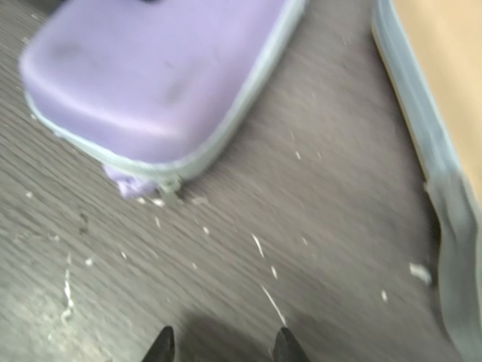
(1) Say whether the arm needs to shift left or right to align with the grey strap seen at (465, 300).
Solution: Right.
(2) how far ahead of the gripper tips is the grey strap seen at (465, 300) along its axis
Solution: 6 mm.
